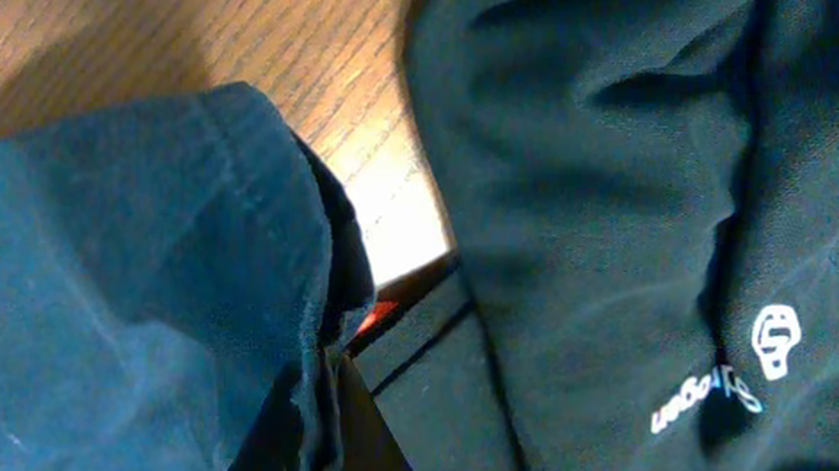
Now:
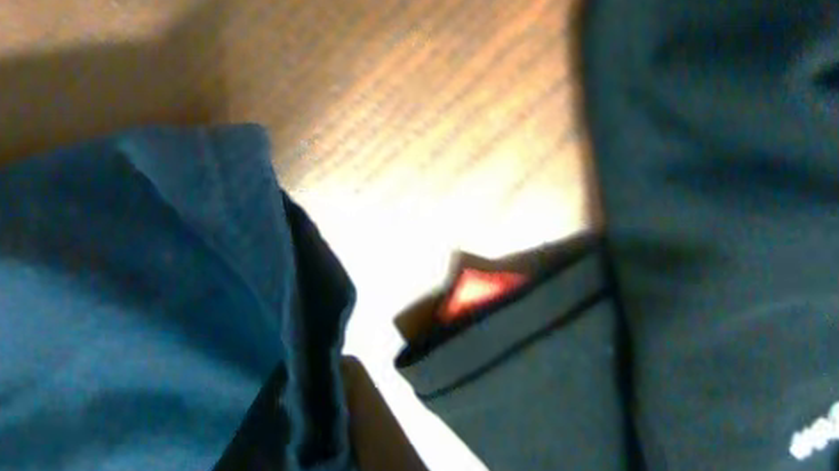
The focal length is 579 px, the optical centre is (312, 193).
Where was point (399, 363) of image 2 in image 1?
hidden
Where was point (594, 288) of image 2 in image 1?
[459, 304]
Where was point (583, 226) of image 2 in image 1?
[442, 248]
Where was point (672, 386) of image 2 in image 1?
[536, 387]
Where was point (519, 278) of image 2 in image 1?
[391, 306]
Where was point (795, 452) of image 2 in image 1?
[655, 430]
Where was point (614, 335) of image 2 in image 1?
[483, 345]
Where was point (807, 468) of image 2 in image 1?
[669, 442]
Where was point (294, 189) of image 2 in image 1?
hidden
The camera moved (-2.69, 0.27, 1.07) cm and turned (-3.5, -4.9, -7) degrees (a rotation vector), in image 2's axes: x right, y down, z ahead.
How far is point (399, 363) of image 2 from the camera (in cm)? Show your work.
Same point in image 1: hidden, so can't triangulate
Depth ≈ 19.0 cm
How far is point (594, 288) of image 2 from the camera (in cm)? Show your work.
Same point in image 1: (459, 304)
Lens distortion: small
With the camera's turn undone = (459, 304) rotated by (3.5, 4.9, 7) degrees = (498, 290)
Disparity in x = 498 - 594 = -96 px
Pixels from centre = 498 - 312 = 186 px
Depth = (focal length × move right - pixels from centre × move ahead) / disparity = (579 × (-2.69) - 186 × 1.07) / (-96) = (-1557.51 - 199.02) / (-96) = -1756.53 / (-96) = 18.3 cm
